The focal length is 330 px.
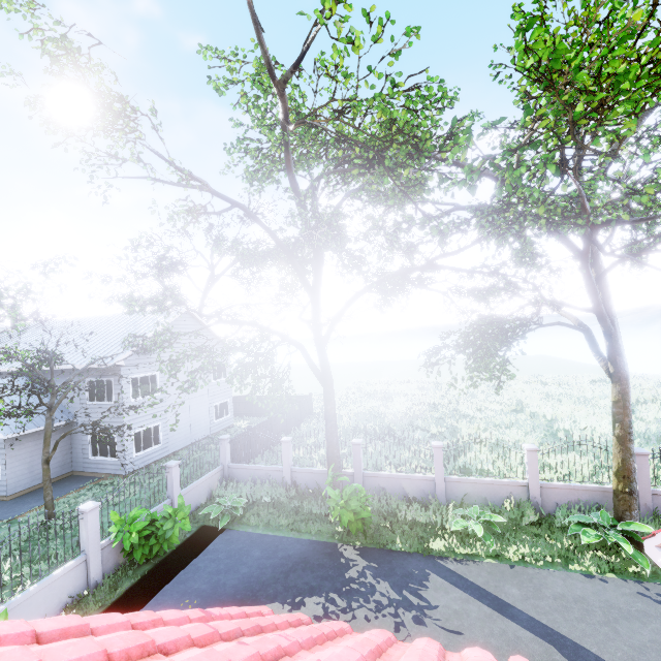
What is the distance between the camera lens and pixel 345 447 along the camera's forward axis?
19.7 meters

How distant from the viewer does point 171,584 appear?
32.4ft

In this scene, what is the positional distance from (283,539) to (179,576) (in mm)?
3374

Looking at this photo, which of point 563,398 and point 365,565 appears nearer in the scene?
point 365,565

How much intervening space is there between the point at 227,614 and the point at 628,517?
41.2ft

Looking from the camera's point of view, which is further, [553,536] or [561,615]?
[553,536]

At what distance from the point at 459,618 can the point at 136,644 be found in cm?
911

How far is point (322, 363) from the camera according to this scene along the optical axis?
13.8 meters

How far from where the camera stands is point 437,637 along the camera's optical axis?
25.0ft

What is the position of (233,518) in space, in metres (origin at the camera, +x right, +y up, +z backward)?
(-3.88, -7.57, -13.28)

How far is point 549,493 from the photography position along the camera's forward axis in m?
12.1

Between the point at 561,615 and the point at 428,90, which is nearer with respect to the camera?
the point at 428,90

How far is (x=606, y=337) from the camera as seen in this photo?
1081 cm

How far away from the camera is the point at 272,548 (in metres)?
11.2

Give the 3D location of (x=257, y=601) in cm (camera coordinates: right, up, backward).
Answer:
(-198, -738, -900)

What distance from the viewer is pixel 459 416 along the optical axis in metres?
25.4

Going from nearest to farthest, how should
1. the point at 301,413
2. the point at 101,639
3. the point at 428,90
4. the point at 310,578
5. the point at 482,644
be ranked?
the point at 101,639 < the point at 428,90 < the point at 482,644 < the point at 310,578 < the point at 301,413

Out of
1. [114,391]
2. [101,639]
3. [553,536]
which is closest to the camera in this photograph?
[101,639]

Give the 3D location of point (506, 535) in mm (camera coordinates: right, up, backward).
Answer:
(5840, -6799, -10961)

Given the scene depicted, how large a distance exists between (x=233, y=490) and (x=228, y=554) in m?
4.03

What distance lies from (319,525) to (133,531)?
240 inches

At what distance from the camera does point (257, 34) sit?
6.50 meters

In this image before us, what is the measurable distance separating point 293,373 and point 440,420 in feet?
156
